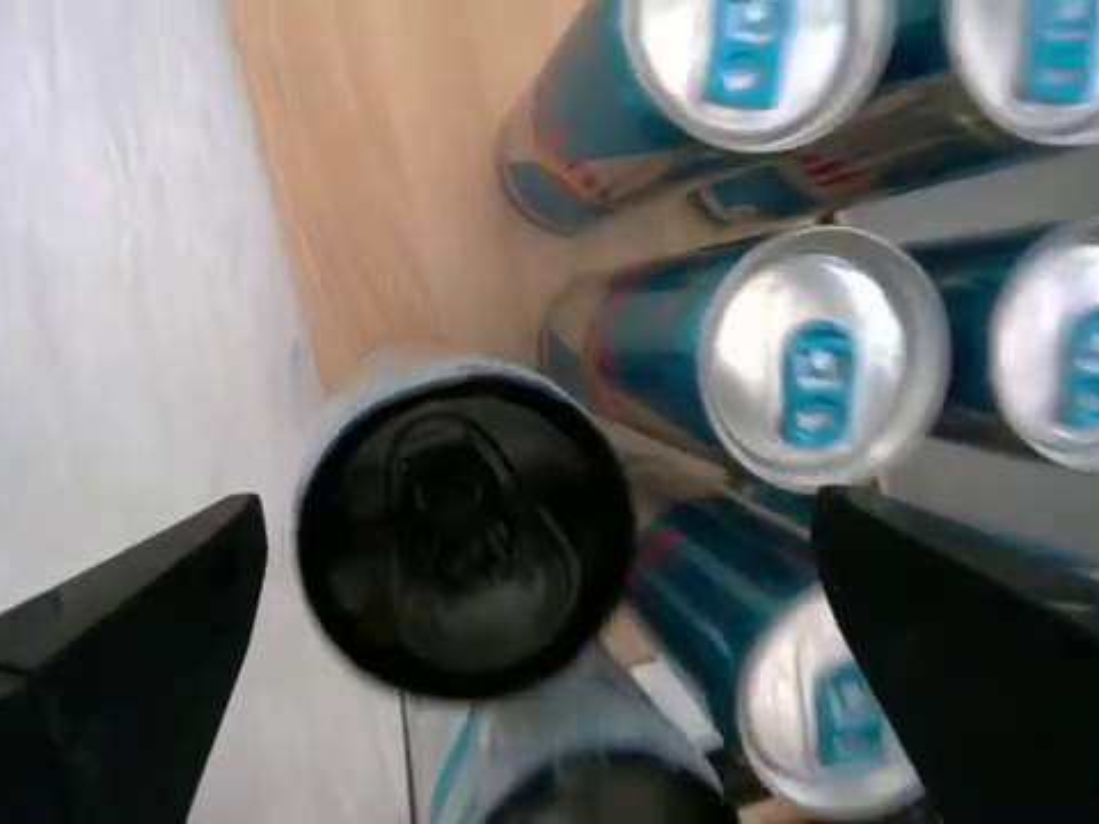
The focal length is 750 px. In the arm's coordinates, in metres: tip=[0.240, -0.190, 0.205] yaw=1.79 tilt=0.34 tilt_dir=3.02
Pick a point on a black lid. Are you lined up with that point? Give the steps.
Black lid: pixel (465, 532)
Spot straight below the gripper: (520, 521)
Offset right in the image ≈ -0.009 m
Offset up in the image ≈ -0.002 m
Image right, in the arm's axes = (cos(yaw), sin(yaw)) = (cos(1.79), sin(1.79)) = (-0.217, 0.976)
Image up, in the arm's axes = (-sin(yaw), cos(yaw)) = (-0.976, -0.217)
Move = offset right · image right + offset up · image up = -0.009 · (-0.217, 0.976) + (-0.002) · (-0.976, -0.217) = (0.004, -0.008) m
Target = tip + move = (0.240, -0.190) + (0.004, -0.008) = (0.244, -0.198) m
Length of the move = √(0.004² + (-0.008)²) = 0.009 m
Lined up (within 0.02 m)? 0.009 < 0.02, so yes
